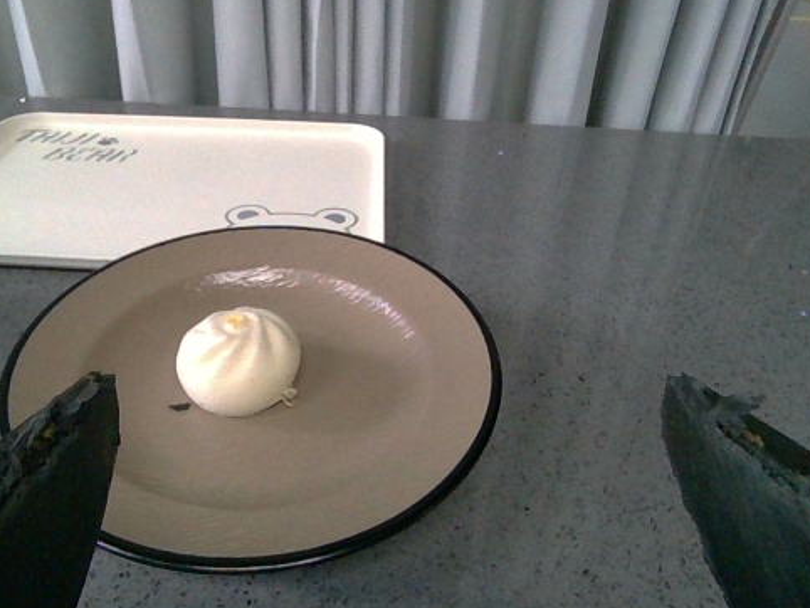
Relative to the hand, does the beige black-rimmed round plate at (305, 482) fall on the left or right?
left
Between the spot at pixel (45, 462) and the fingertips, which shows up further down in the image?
the spot at pixel (45, 462)
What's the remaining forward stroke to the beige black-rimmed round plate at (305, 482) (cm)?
about 11.9 centimeters
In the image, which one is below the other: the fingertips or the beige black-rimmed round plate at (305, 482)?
the beige black-rimmed round plate at (305, 482)
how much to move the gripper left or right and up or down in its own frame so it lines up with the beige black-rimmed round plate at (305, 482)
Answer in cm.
1.5 centimeters left; 16.1 centimeters down
